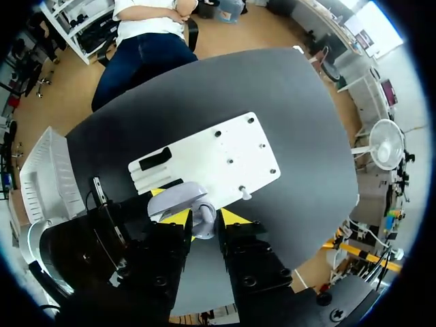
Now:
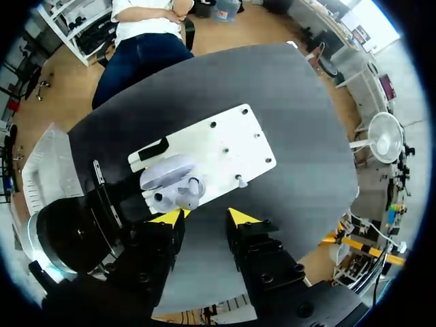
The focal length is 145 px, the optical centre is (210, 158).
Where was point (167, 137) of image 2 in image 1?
[170, 146]
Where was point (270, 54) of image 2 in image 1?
[276, 58]
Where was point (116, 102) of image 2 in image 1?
[115, 106]
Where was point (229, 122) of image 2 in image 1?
[235, 131]
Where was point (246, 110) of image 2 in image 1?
[252, 119]
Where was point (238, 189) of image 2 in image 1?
[241, 201]
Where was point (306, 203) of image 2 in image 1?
[308, 212]
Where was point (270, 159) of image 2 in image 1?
[275, 170]
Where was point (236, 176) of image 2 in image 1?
[240, 188]
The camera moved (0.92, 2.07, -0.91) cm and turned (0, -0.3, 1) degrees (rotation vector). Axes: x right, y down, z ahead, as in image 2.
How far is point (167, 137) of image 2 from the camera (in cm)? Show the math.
In image 1: (170, 146)
Lens distortion: small
Without the rotation = (170, 146) rotated by (0, 0.3, -1) degrees = (171, 147)
Shift in y = 147 − 137 = 10 px
Pixels from centre = 147 − 158 = -11 px
Depth = (focal length × move down − pixels from centre × move ahead) / shift = (145 × 2.07 − (-11) × (-0.91)) / 10 = (300.15 − 10.01) / 10 = 290.14 / 10 = 29.0 cm
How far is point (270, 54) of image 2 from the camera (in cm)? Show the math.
In image 1: (276, 58)
Lens distortion: too large to triangulate
Depth ≈ 34.5 cm
